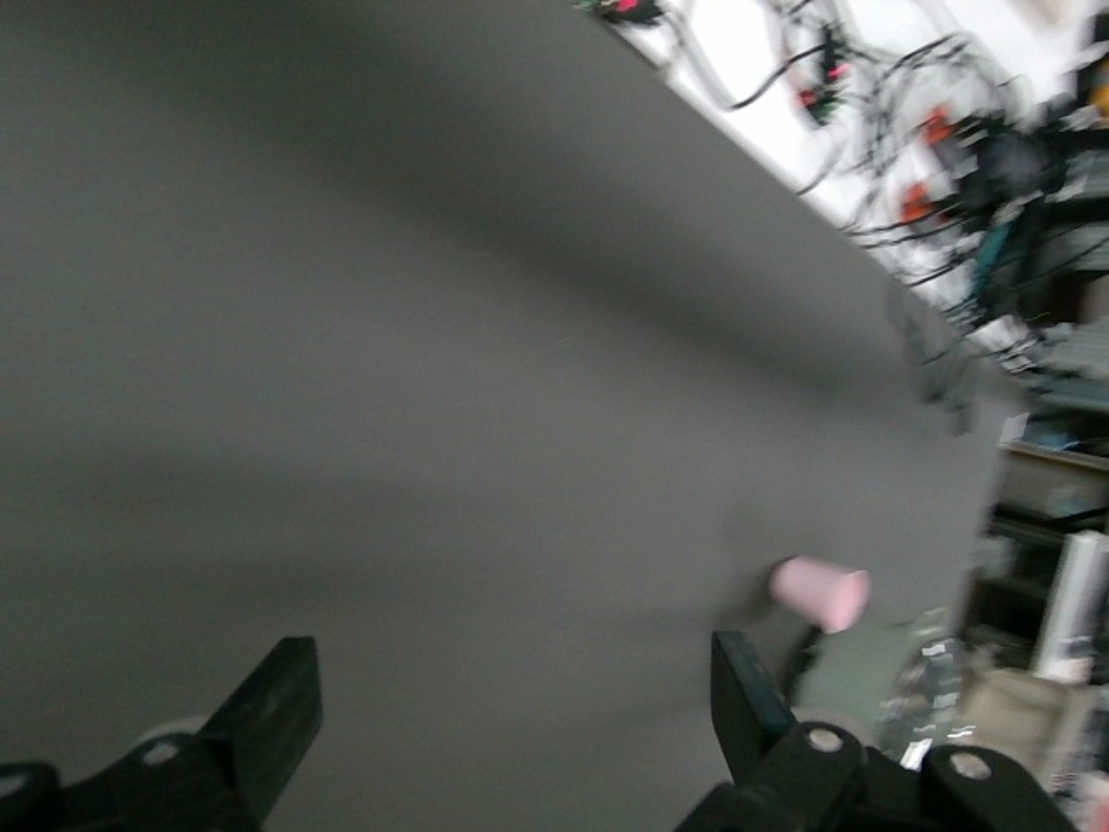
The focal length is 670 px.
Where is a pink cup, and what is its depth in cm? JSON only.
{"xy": [820, 591], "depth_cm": 81.1}
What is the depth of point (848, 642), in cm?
91.1
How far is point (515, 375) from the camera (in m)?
0.538
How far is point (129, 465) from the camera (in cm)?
37.8
